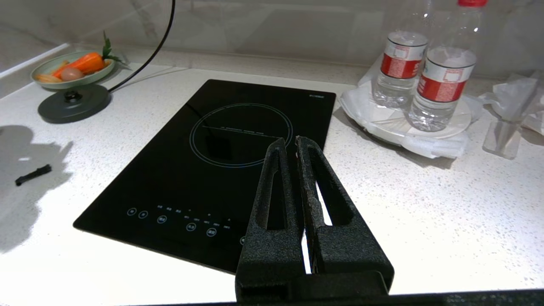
Operator: farther from camera: pixel (x=502, y=194) than pixel (x=180, y=256)? Reply YES or NO.
Robot: YES
Operator: How far off is pixel (x=110, y=263) from pixel (x=463, y=247)?
Robot: Best guess: 43.7 cm.
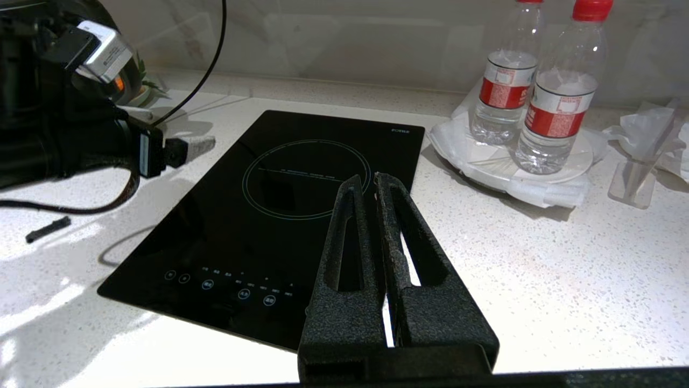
Operator: farther from camera: pixel (x=194, y=53) than pixel (x=568, y=218)? Reply YES or NO.
Robot: YES
Operator: How far off is pixel (x=186, y=366) from pixel (x=602, y=69)?
Robot: Best guess: 52.7 cm.
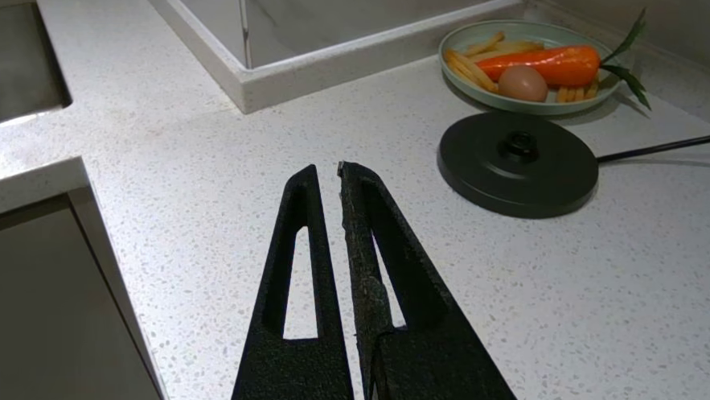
Operator: How far off is pixel (x=481, y=296) from pixel (x=695, y=47)?
Robot: Best guess: 37.7 cm.
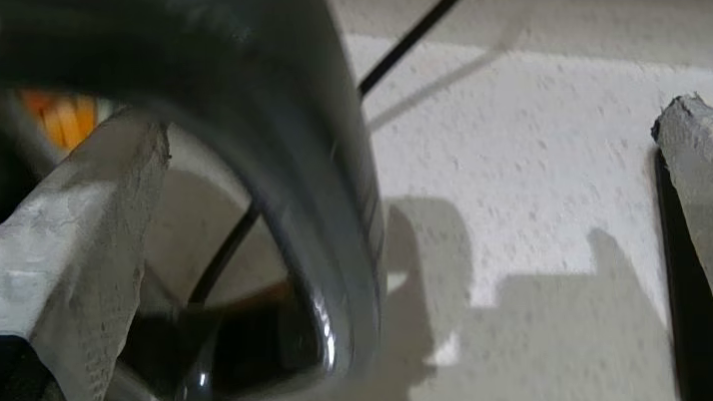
Operator: How far off is pixel (x=434, y=242) from pixel (x=518, y=324)?
Robot: Best guess: 5.4 cm.
